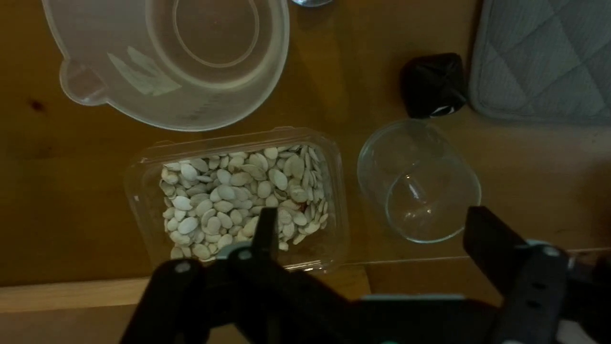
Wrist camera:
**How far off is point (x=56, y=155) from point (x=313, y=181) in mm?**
Somewhere around 262 millimetres.

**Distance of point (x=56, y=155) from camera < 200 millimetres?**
no

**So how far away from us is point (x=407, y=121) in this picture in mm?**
329 millimetres from the camera.

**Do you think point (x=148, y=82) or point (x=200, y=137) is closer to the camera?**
Point (x=148, y=82) is closest.

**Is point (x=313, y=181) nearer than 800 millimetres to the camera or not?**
yes

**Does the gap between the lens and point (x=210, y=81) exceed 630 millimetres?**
no

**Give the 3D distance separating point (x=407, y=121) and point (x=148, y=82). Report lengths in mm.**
Close to 223 millimetres.

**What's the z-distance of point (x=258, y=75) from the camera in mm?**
Roughly 305 millimetres.

